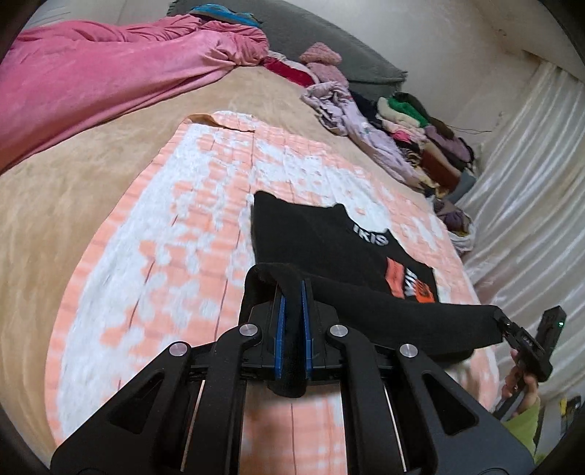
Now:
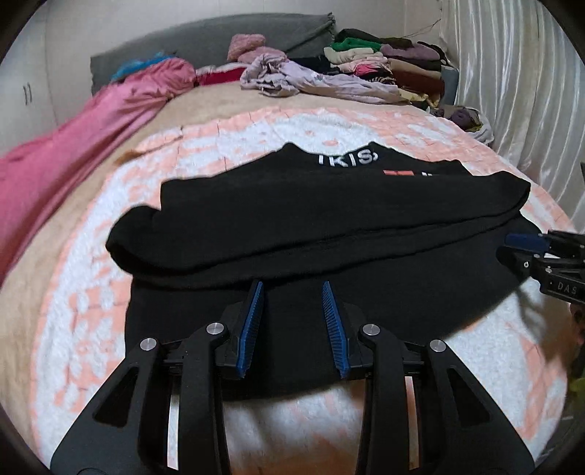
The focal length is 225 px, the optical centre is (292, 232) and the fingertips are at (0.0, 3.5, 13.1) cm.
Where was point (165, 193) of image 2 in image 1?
[260, 204]
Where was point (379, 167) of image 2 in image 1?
[384, 252]
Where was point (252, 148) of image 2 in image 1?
[311, 187]
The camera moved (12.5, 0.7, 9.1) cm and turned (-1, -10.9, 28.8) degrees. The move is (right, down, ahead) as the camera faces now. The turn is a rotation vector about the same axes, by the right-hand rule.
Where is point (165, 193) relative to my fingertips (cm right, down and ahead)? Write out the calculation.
Same point in image 1: (260, 204)
Lens distortion: too large to triangulate
Depth: about 19.4 cm
Right of the camera: about -12.5 cm
Down from the camera: about -3.9 cm
Offset = (right, down, depth) - fingertips = (-12.5, -3.9, 19.4) - (0.0, 3.5, 13.1) = (-12.5, -7.4, 6.3) cm
Is that point where the fingertips would close? no
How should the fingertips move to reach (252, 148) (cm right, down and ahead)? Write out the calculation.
Same point in image 1: (311, 187)
Lens distortion: small
Corrected for the turn = (311, 187) rotated by (1, 10.9, -28.8) degrees = (327, 167)
Shift in x = 327 - 252 = 75 px
Pixels from centre = 327 - 292 = 35 px
Depth = (focal length * move right - pixels from centre * move ahead) / shift = (225 * 12.5 - 35 * 9.1) / 75 = (2812.5 - 318.5) / 75 = 2494 / 75 = 33.3 cm
Right of the camera: about -6.2 cm
Down from the camera: about -13.1 cm
Offset = (right, down, depth) - fingertips = (-6.2, -13.1, 33.3) - (0.0, 3.5, 13.1) = (-6.2, -16.6, 20.2) cm
Is that point where the fingertips would close? no
